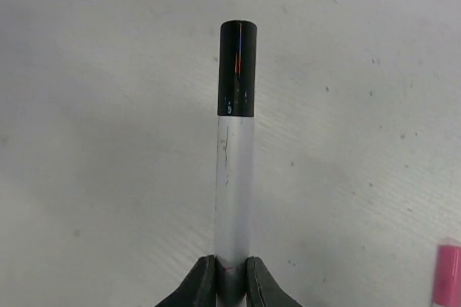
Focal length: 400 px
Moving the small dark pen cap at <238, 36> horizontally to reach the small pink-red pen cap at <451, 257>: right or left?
right
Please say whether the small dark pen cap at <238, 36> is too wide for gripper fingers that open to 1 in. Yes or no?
no
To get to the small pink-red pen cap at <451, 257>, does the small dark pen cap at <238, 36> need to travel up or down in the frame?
down
